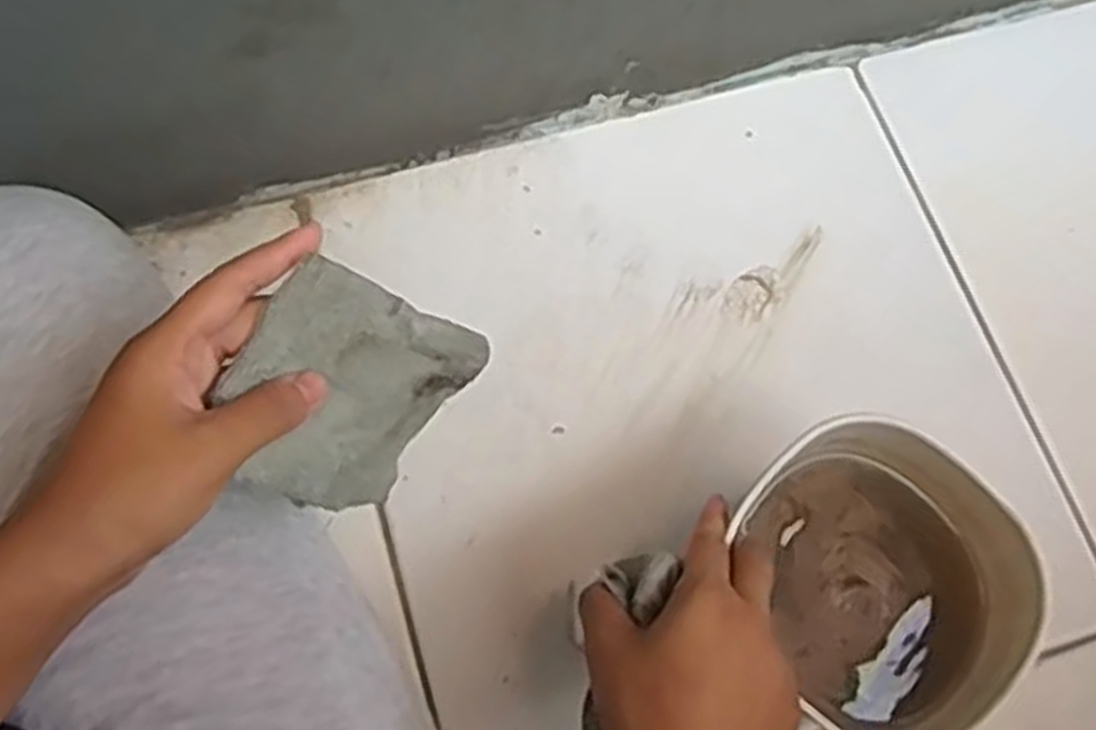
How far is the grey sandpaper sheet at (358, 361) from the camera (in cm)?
40.1
